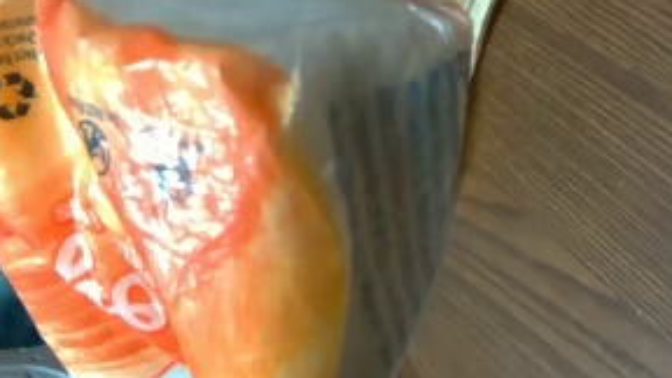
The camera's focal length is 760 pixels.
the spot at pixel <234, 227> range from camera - 0.058 meters
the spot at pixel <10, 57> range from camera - 0.080 meters
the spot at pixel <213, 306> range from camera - 0.061 meters
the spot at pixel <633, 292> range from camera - 0.347 meters
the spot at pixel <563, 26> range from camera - 0.385 meters
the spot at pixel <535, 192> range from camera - 0.397 meters
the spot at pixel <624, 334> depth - 0.351 meters
